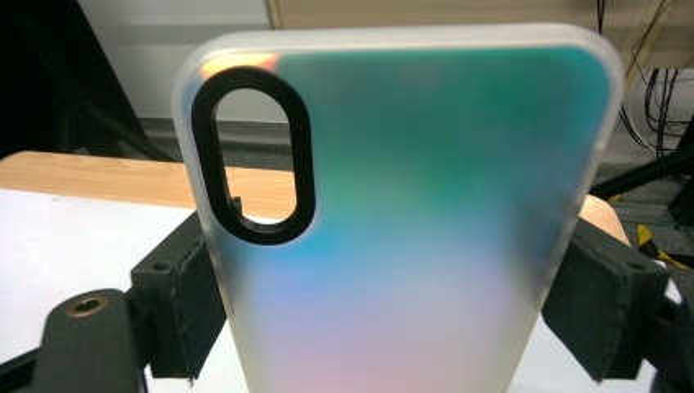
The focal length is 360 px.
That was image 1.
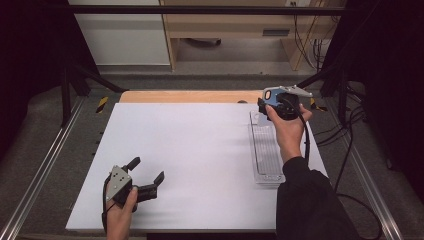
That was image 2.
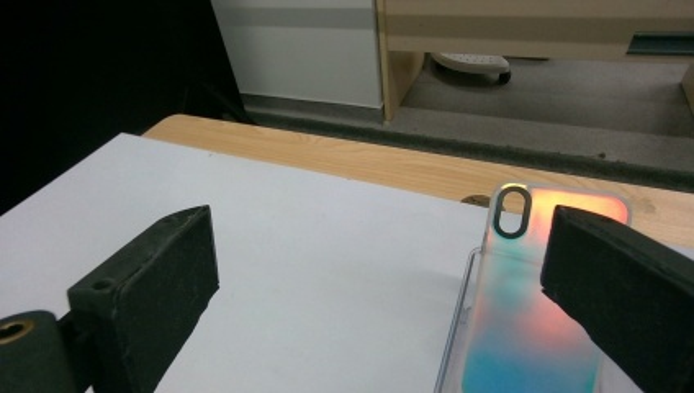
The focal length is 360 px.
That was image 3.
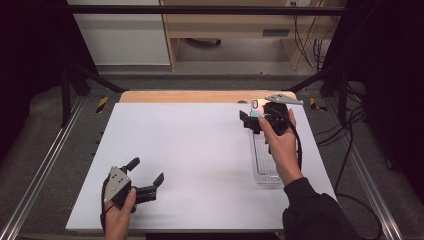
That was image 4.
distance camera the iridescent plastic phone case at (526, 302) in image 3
About 8.2 inches.
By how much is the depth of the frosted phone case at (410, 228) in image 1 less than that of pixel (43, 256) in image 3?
12.7 inches.
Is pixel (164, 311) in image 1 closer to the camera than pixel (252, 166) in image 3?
Yes.
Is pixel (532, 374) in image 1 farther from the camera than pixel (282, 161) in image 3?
No.
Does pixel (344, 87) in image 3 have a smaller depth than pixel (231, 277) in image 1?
No.
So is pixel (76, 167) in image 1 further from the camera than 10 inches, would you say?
Yes.
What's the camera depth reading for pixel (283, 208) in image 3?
About 15.4 inches.
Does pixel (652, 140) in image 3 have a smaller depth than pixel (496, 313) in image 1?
No.
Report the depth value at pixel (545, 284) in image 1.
About 2.8 inches.
